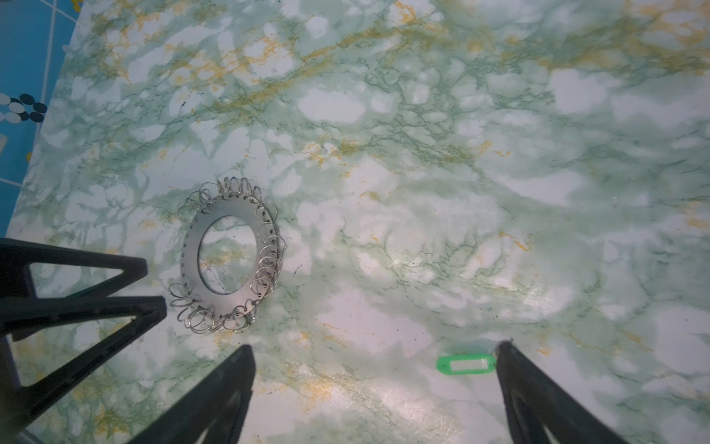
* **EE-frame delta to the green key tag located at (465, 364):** 8 cm right / 11 cm down / 7 cm forward
